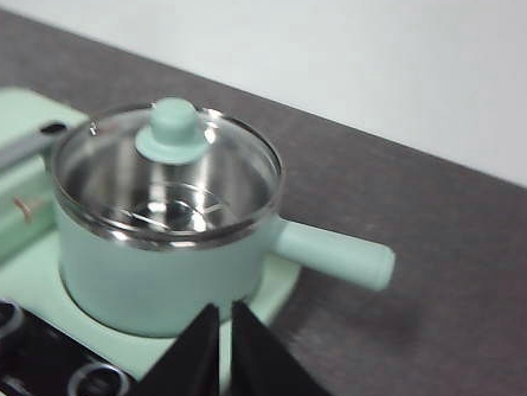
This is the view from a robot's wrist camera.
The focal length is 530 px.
### How much further along its pointing direction must the tool tip go to reach the level of the mint-green knob seen at (x=172, y=140) in cm? Leave out the unit.
22.7

### How much further along its pointing direction must the tool tip go to reach the level of the lid seen at (x=167, y=173) in cm? Leave out the unit.
28.2

### Side of the lid seen at (x=167, y=173) with respect to the end effector: left or right?
left

### In this wrist-cam shot, is the mint-green knob seen at (x=172, y=140) on the left or the right side of the fingers?
left

